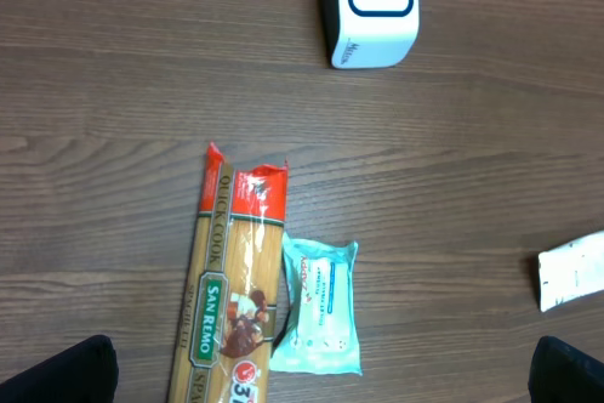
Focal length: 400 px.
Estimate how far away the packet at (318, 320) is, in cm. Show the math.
Actual size ≈ 12.2 cm
Edge pixels: (315, 372), (325, 244)
Apparent size = sqrt((325 - 315)^2 + (372 - 244)^2) = 128 px
Distance from the camera = focal length * actual size / apparent size = 400 * 12.2 / 128 = 38.1 cm
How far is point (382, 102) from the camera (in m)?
0.454
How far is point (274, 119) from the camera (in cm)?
41.7
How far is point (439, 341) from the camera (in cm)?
42.6
